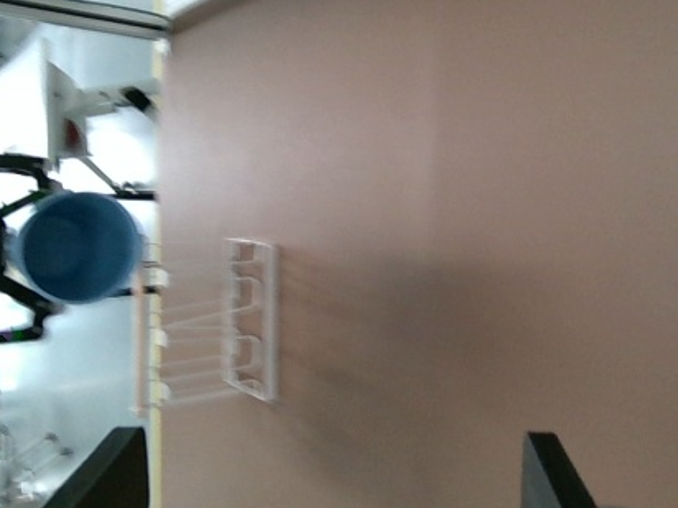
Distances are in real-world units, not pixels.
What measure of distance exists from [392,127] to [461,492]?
1.292 ft

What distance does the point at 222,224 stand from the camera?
1.065 metres

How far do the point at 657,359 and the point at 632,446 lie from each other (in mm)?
75

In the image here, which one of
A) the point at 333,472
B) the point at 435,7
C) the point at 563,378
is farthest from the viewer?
the point at 333,472

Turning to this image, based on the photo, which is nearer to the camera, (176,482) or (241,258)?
(241,258)

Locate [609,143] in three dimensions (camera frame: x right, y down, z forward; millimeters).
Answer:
(219, -89, 496)

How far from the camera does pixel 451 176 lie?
642 mm

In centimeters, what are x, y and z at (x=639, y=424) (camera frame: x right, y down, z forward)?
(23.5, 13.4, 49.1)

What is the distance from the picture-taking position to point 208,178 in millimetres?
1106

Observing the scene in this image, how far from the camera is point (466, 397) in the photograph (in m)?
0.641

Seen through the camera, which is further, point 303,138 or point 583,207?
point 303,138

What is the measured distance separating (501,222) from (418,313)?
151 millimetres

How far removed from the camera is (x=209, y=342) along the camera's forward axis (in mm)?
1114

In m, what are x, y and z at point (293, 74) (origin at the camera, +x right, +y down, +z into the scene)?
(-0.062, -0.249, 0.873)

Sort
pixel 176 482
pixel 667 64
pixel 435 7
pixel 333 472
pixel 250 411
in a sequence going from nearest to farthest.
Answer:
pixel 667 64
pixel 435 7
pixel 333 472
pixel 250 411
pixel 176 482

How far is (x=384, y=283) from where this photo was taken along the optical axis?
0.737m

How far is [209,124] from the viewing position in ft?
3.587

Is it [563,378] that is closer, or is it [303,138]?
[563,378]

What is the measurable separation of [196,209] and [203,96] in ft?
0.656

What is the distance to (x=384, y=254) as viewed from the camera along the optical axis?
2.408 feet

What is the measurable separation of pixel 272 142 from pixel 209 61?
0.263 m

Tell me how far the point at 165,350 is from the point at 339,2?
77.1cm

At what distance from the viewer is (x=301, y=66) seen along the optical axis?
85.7 centimetres
